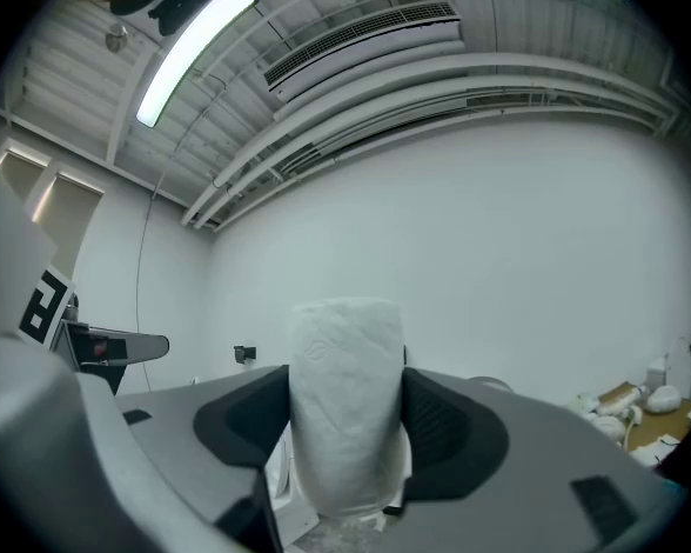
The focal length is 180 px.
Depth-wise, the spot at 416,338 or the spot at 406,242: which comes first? the spot at 416,338
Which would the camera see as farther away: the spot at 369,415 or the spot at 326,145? the spot at 326,145
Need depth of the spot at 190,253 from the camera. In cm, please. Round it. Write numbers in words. one hundred eighty centimetres
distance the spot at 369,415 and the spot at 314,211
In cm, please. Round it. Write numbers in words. one hundred forty-two centimetres
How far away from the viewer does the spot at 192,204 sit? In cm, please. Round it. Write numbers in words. one hundred sixty-nine centimetres
